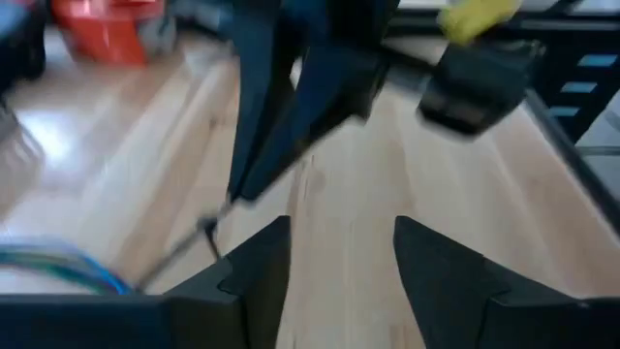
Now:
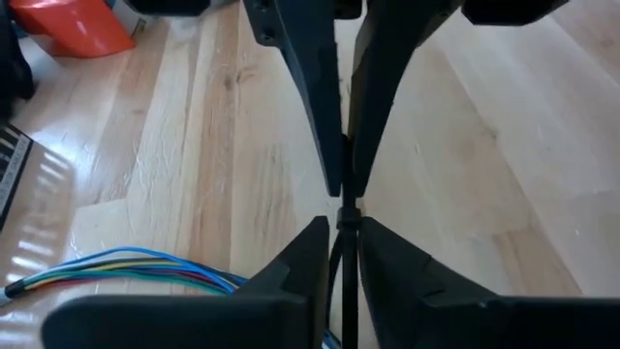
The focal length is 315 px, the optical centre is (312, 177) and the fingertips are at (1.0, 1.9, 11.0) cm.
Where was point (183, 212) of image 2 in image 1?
[127, 223]
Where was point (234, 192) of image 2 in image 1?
[178, 220]
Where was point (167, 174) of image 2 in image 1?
[127, 186]
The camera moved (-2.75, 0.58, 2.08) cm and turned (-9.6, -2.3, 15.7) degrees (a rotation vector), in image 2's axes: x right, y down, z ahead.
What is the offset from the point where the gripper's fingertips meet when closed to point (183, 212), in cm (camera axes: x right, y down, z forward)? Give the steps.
Same point in image 1: (127, 223)
Lens distortion: small
Without the rotation = (127, 223) rotated by (9.6, 2.3, -15.7) degrees = (159, 215)
Disparity in x = 159 − 183 = -24 px
Pixels from centre = 159 − 312 = -153 px
Depth = (focal length × move right − pixels from centre × move ahead) ÷ disparity = (315 × (-2.75) − (-153) × 2.08) ÷ (-24) = (-866.25 − (-318.24)) ÷ (-24) = -548.01 ÷ (-24) = 22.8 cm
Right of the camera = (x − centre x) × depth ÷ focal length = (183 − 312) × 22.8 ÷ 315 = -9.3 cm
Down from the camera = (y − centre y) × depth ÷ focal length = (212 − 177) × 22.8 ÷ 315 = 2.5 cm
From the fingertips = (right, down, depth) − fingertips = (-9.3, 2.5, 22.8) − (1.0, 1.9, 11.0) = (-10.3, 0.6, 11.8) cm
Between the fingers? no
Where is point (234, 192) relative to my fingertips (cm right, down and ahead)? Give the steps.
Same point in image 1: (178, 220)
Lens distortion: small
Without the rotation = (178, 220) rotated by (9.6, 2.3, -15.7) degrees = (204, 199)
Disparity in x = 204 − 234 = -30 px
Pixels from centre = 204 − 312 = -108 px
Depth = (focal length × move right − pixels from centre × move ahead) ÷ disparity = (315 × (-2.75) − (-108) × 2.08) ÷ (-30) = (-866.25 − (-224.64)) ÷ (-30) = -641.61 ÷ (-30) = 21.4 cm
Right of the camera = (x − centre x) × depth ÷ focal length = (234 − 312) × 21.4 ÷ 315 = -5.3 cm
Down from the camera = (y − centre y) × depth ÷ focal length = (192 − 177) × 21.4 ÷ 315 = 1.0 cm
From the fingertips = (right, down, depth) − fingertips = (-5.3, 1.0, 21.4) − (1.0, 1.9, 11.0) = (-6.3, -0.9, 10.4) cm
Between the fingers? no
